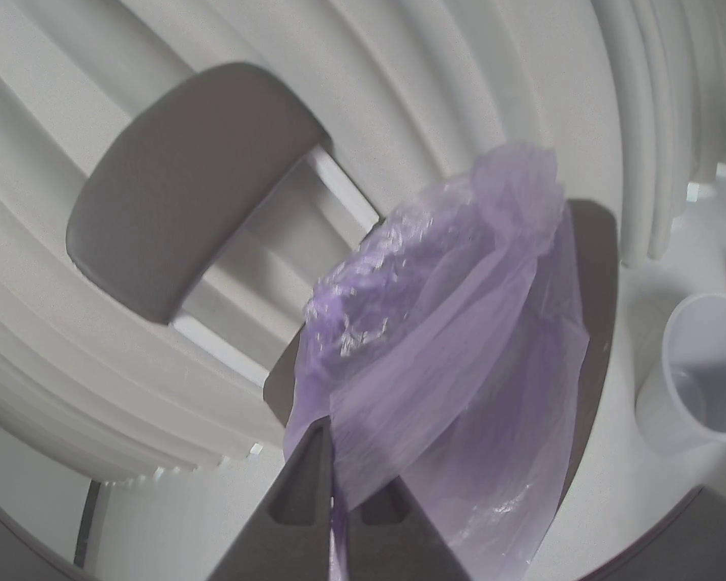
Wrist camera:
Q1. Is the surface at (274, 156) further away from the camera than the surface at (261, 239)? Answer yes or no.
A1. no

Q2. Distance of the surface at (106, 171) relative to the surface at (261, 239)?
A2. about 25.1cm

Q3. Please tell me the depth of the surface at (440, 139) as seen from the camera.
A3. about 37.0cm

